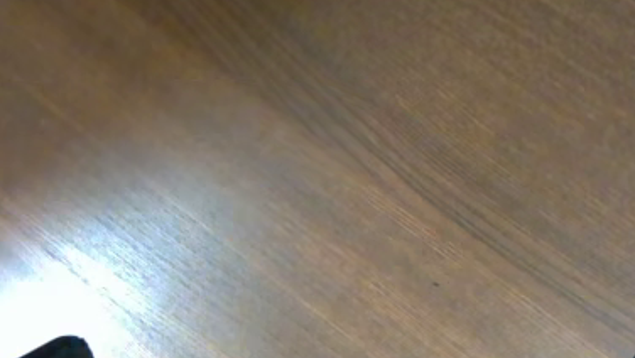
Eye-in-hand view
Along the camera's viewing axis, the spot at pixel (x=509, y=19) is 31.7 centimetres out.
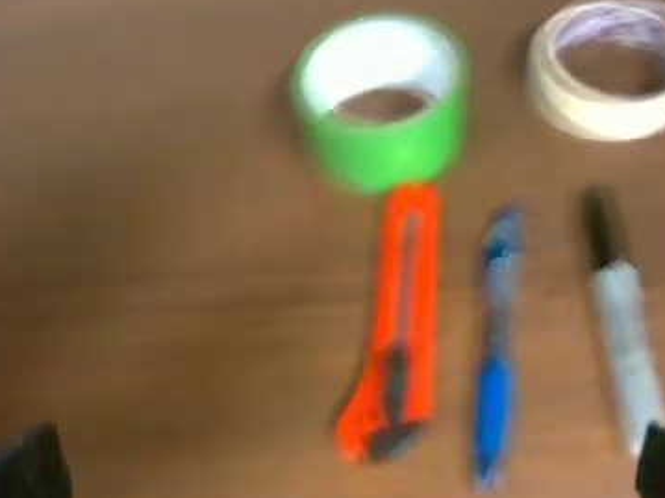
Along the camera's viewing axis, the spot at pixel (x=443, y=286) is 30.8 centimetres out.
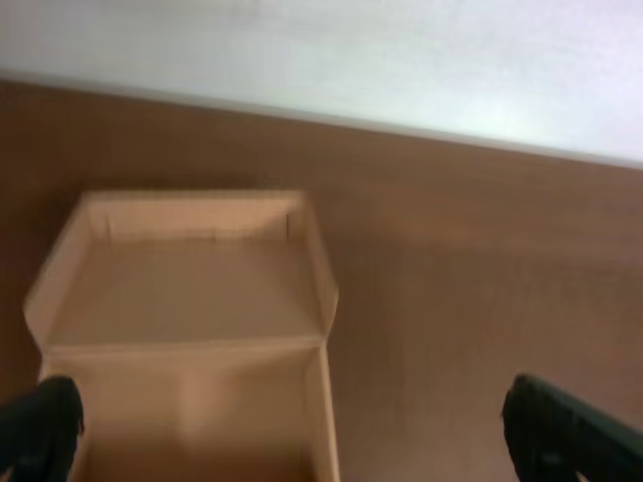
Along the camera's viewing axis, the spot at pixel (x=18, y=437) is 7.1 centimetres out.
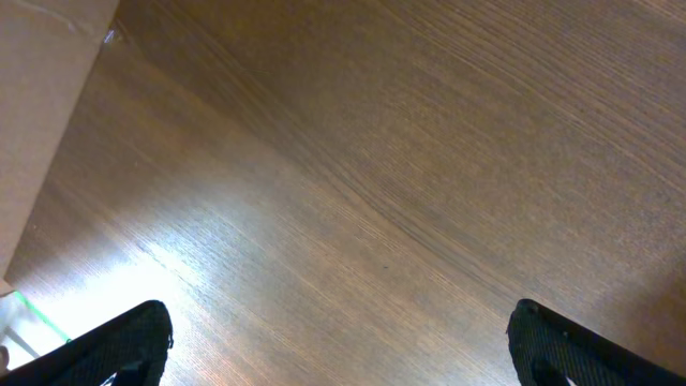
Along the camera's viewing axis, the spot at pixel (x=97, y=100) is 42.5 centimetres out.
